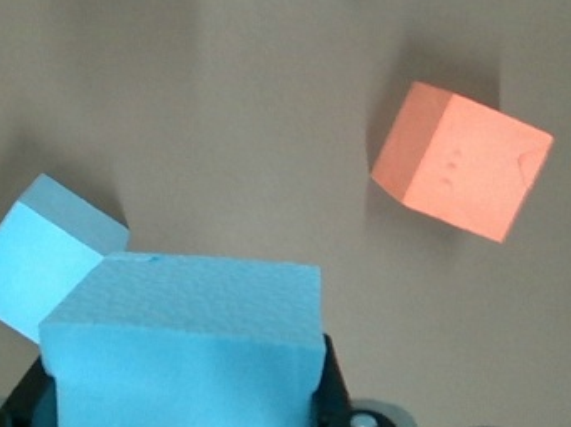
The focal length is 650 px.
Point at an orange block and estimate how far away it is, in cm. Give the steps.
Pixel: (461, 160)
Opposite edges: (391, 131), (528, 192)
Size in pixels = sqrt((528 - 391)**2 + (192 - 131)**2) = 150 px
Real size ~ 8.0 cm
Distance from the camera = focal length * real size / size in pixels = 650 * 8.0 / 150 = 34.7 cm
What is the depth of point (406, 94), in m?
0.380
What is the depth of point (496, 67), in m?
0.381
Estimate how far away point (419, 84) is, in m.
0.371
